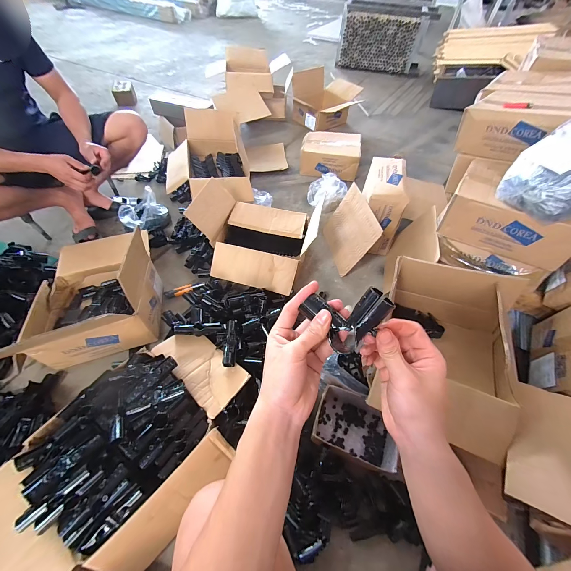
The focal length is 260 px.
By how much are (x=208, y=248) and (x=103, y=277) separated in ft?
1.329

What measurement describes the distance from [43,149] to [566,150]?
1773 mm

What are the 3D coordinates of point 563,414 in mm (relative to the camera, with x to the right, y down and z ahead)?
(604, 280, 558)

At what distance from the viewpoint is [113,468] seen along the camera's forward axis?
52.9 cm

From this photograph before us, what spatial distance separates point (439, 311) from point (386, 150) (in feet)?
4.845

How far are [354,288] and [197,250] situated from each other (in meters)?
0.662

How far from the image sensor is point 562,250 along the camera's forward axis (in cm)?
68.8

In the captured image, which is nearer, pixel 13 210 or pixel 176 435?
pixel 176 435

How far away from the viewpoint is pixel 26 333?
2.424ft

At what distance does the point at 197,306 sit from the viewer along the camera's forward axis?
83.5cm

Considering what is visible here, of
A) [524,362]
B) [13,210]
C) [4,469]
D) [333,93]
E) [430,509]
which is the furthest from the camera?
[333,93]

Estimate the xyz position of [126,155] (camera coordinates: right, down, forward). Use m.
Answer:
(-0.697, -0.569, 1.123)

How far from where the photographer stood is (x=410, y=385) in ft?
0.863

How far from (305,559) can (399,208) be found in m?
1.030

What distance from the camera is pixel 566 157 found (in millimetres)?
609

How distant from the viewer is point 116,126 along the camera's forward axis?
106.4 cm

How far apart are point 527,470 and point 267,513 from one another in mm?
609

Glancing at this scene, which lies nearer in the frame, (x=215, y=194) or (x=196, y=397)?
(x=196, y=397)

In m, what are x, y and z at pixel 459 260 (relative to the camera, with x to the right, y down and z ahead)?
(0.574, -0.082, 0.847)

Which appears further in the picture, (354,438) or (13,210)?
(13,210)

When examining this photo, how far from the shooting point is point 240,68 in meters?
2.023

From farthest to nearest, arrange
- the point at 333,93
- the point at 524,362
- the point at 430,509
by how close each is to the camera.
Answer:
the point at 333,93 → the point at 524,362 → the point at 430,509

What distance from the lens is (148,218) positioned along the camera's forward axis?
112.9 cm
